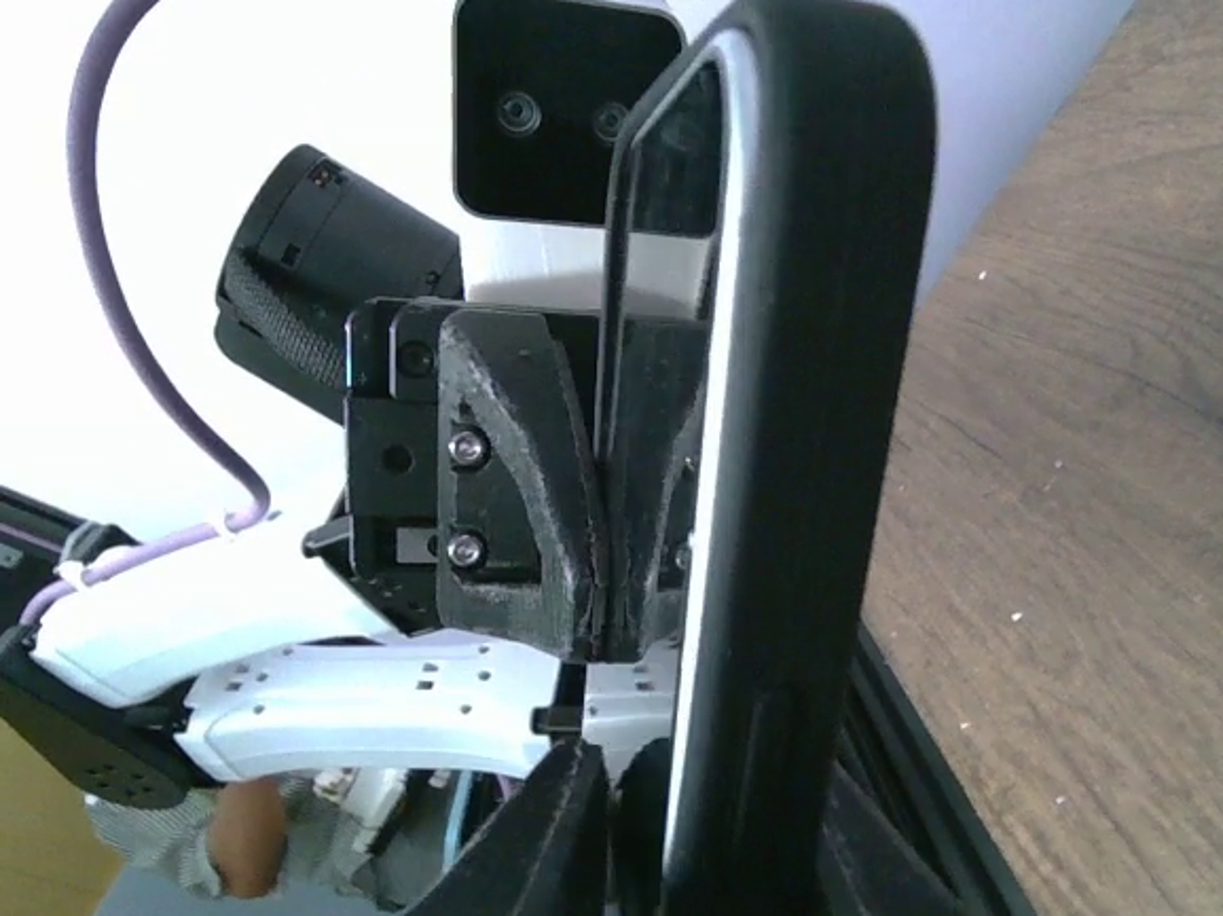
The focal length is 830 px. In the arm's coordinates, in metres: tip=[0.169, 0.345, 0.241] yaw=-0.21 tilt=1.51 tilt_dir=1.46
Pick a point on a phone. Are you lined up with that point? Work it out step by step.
Phone: pixel (777, 153)
Going straight down, the gripper lands: below the image
Error right in the image ≈ 0.061 m
Error up in the image ≈ -0.007 m, after correcting for the viewing angle (in raw pixels, the point is above the landing spot)
Image right, in the arm's axes = (cos(yaw), sin(yaw)) = (cos(-0.21), sin(-0.21)) = (0.978, -0.208)
Image up, in the arm's axes = (-sin(yaw), cos(yaw)) = (0.208, 0.978)
Move = error right · image right + error up · image up = 0.061 · (0.978, -0.208) + (-0.007) · (0.208, 0.978) = (0.058, -0.020) m
New position = tip + move = (0.169, 0.345) + (0.058, -0.020) = (0.227, 0.325) m
Length of the move = √(0.058² + (-0.020)²) = 0.061 m
Lined up (within 0.02 m)? 0.061 ≥ 0.02, so no
